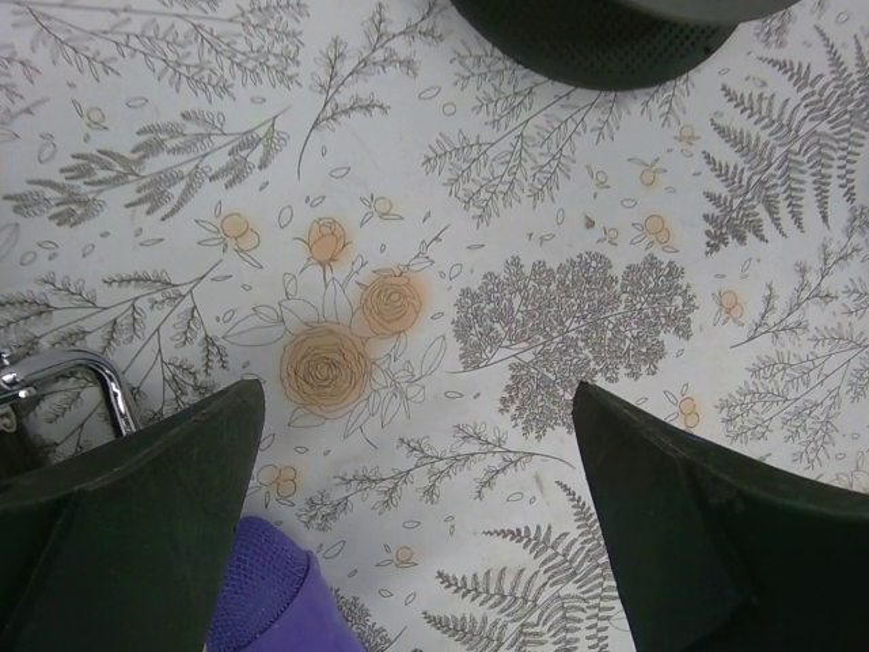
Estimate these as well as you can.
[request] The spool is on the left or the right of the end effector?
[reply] Right.
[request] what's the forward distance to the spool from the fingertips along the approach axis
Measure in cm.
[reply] About 19.2 cm.
